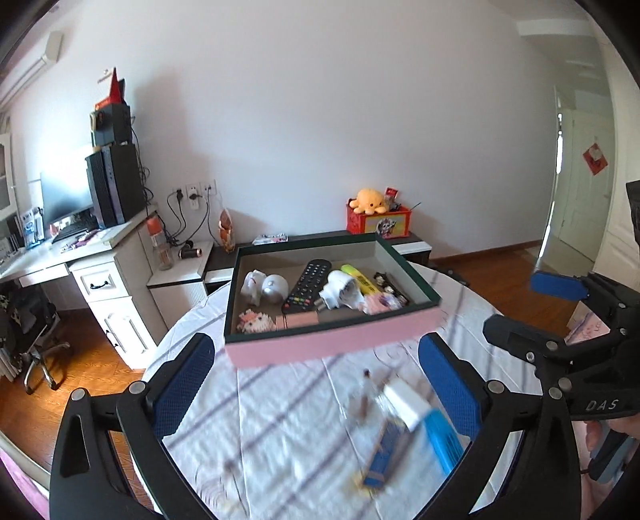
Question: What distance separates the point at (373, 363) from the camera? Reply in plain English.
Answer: Depth: 285 mm.

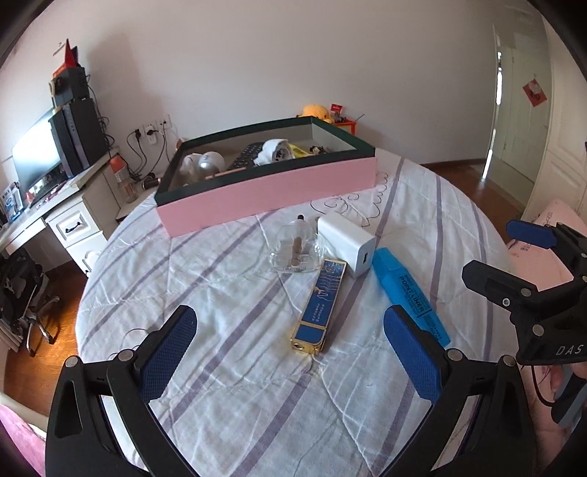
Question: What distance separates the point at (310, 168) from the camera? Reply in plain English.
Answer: Depth: 253 mm.

